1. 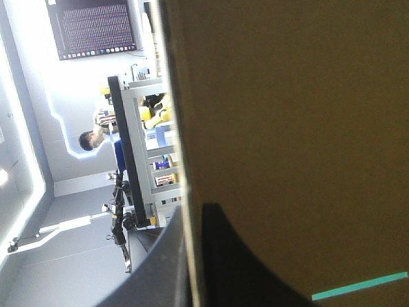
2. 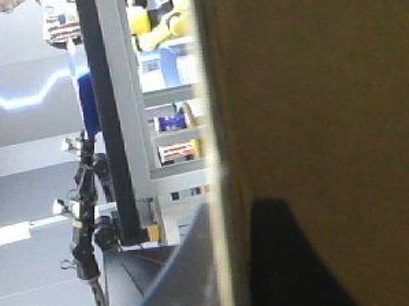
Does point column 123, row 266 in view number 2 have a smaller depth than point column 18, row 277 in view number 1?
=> yes
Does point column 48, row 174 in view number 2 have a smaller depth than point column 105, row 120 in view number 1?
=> no
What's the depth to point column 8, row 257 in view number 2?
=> 4.29 m
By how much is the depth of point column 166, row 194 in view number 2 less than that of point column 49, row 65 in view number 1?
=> 2.70 m
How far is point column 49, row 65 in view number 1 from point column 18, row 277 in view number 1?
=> 2.69 m
